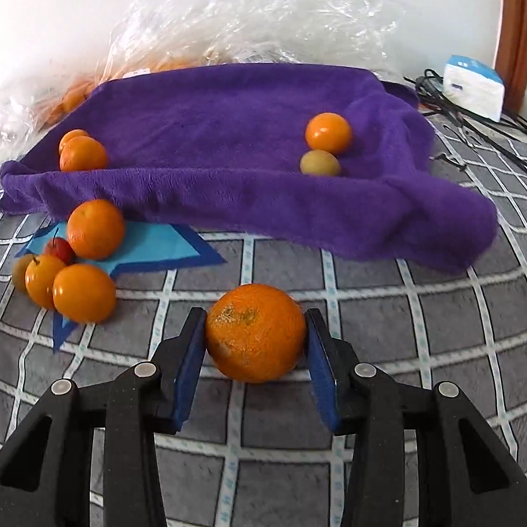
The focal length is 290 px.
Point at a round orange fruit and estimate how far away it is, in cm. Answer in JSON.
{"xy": [82, 288], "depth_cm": 12.3}
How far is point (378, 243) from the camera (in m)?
0.140
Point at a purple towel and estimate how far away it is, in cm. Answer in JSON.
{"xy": [204, 145], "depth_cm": 22.5}
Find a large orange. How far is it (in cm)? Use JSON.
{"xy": [255, 328], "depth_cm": 9.6}
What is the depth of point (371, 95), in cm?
21.0
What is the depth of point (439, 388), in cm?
6.2
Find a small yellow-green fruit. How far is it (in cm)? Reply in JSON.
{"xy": [318, 162], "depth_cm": 16.9}
